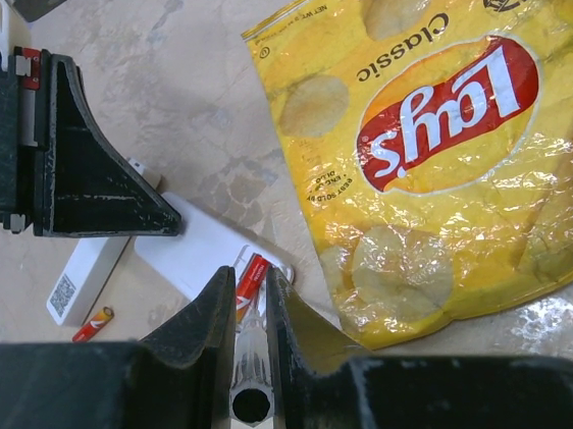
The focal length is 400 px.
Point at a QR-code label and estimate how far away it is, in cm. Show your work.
Position in the image: (64, 289)
Edge pixels: (55, 310), (69, 280)
Apparent size = sqrt((69 - 55)**2 + (310 - 280)**2) = 33 px
Actual size ~ 2.8 cm
Depth = focal length * actual size / apparent size = 400 * 2.8 / 33 = 33.9 cm
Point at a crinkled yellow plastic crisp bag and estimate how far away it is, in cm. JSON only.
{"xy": [420, 93], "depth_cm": 20.5}
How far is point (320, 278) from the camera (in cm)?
23.1
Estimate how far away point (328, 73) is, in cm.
25.1
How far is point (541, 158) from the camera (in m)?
0.157
